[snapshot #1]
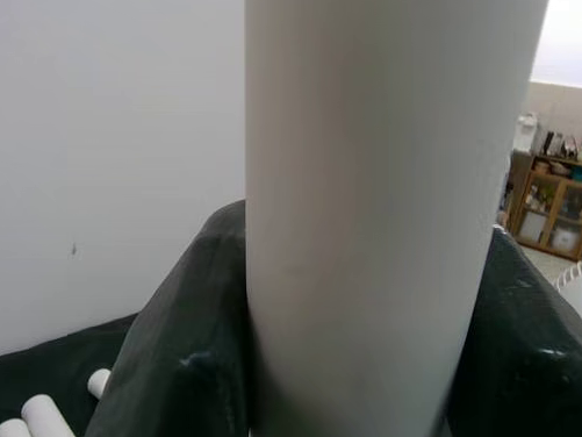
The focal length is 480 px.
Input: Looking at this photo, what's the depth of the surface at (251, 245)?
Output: 62 millimeters
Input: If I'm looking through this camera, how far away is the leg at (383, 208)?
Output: 53 millimeters
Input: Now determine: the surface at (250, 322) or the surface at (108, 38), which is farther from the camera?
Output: the surface at (108, 38)
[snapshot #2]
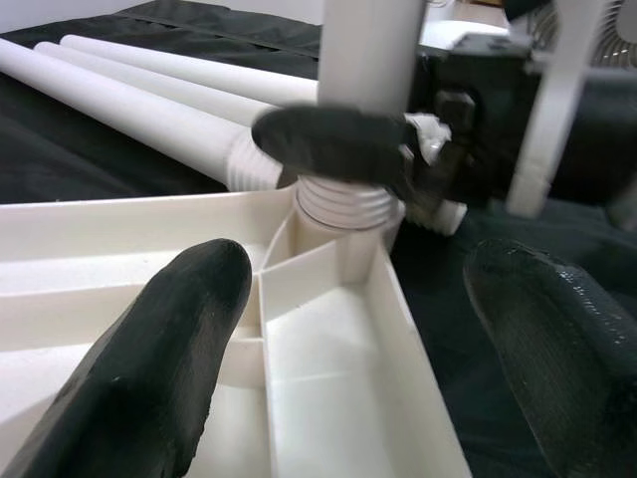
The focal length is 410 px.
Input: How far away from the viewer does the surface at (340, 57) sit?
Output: 141 millimeters
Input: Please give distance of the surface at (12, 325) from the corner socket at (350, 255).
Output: 140 millimeters
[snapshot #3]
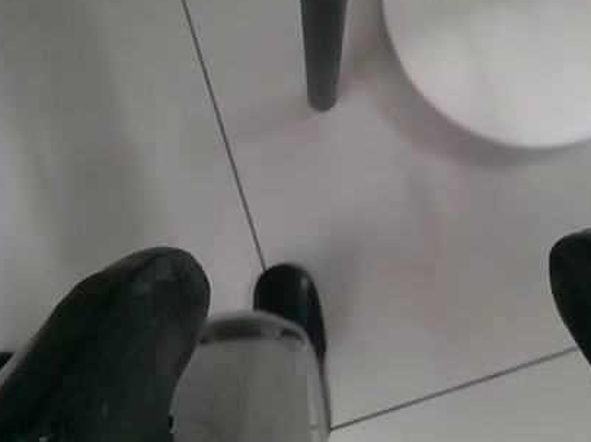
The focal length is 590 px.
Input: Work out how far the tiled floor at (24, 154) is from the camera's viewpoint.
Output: 627 millimeters
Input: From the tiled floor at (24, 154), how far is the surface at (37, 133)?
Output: 26 millimeters
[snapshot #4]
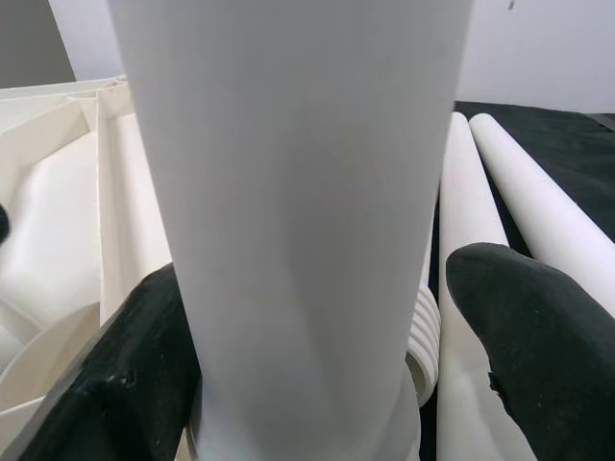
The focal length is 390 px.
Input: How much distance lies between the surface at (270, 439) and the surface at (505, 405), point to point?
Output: 46 millimeters
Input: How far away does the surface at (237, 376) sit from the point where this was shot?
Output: 61 millimeters
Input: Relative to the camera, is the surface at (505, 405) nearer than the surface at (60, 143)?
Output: yes
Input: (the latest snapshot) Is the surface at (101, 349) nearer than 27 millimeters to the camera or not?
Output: no
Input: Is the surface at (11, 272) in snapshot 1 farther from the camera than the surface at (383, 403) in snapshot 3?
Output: no
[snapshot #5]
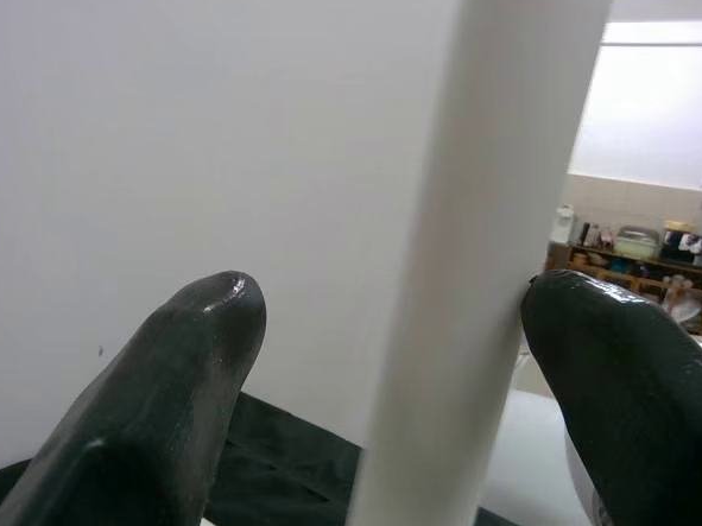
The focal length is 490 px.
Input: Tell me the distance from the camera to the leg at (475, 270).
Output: 93 millimeters
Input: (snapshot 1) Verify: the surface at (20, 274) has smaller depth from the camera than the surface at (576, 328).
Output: no
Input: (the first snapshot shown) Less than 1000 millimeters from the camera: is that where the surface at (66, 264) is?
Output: yes
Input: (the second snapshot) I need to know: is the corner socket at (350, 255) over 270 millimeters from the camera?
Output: no
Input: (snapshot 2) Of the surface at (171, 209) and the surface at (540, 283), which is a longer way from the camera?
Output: the surface at (171, 209)
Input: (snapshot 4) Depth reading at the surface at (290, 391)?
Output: 60 millimeters
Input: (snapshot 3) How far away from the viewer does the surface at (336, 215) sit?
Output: 621 millimeters
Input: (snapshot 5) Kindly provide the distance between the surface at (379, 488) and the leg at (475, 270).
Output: 52 millimeters
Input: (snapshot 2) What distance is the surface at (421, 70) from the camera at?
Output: 148 millimeters
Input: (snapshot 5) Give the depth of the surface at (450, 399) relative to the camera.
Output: 96 millimeters
